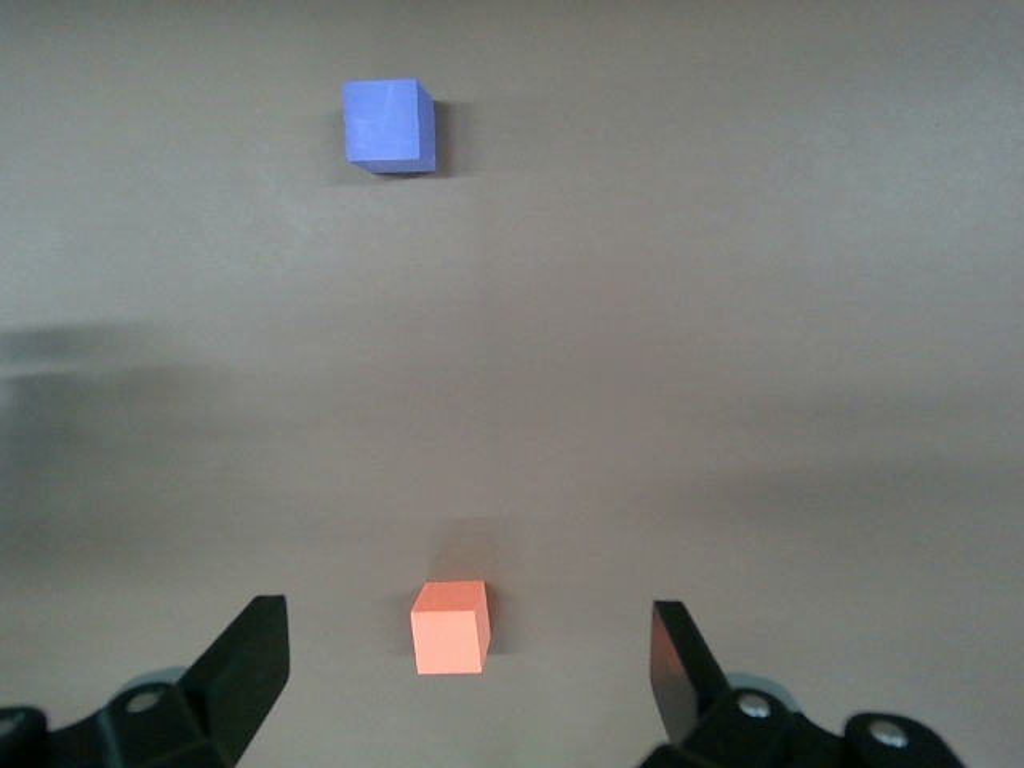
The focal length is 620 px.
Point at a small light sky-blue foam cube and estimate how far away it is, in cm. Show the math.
Pixel: (389, 112)
Edge pixels: (347, 128), (435, 124)
Apparent size = sqrt((435 - 347)**2 + (128 - 124)**2) = 88 px
True size ~ 7.3 cm
Depth = focal length * true size / apparent size = 620 * 7.3 / 88 = 51.4 cm
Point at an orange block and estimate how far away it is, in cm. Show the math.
Pixel: (450, 612)
Edge pixels: (449, 583), (452, 673)
Apparent size = sqrt((452 - 449)**2 + (673 - 583)**2) = 90 px
True size ~ 8.1 cm
Depth = focal length * true size / apparent size = 620 * 8.1 / 90 = 55.8 cm
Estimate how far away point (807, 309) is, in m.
0.541
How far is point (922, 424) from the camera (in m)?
0.549
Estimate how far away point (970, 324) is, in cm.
53.1
